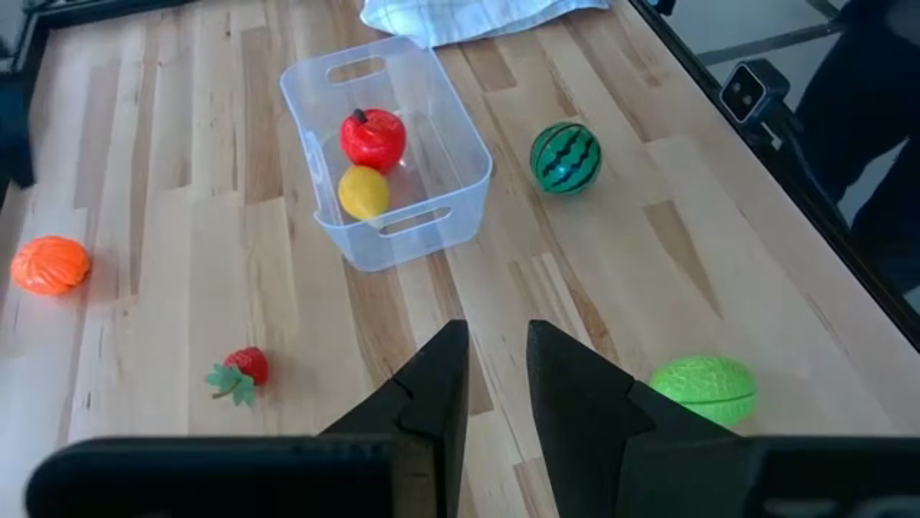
Prompt: Report the strawberry at [240, 374]'s offset above or below the gripper's aim line in the gripper frame. Give it in inches.
Response: down by 5.2

Prompt: How far to go forward till I'm level with the red pepper at [371, 141]? Give it in inches.
Response: 12.7

Prompt: How far would the fingers have to move in a straight line to touch the yellow lemon at [362, 186]? Give it in inches.
Response: 12.1

Prompt: For the fingers to point straight at the striped green watermelon at [567, 148], how much horizontal and vertical travel is needed? Give it in inches.
Response: right by 3.0, up by 0.5

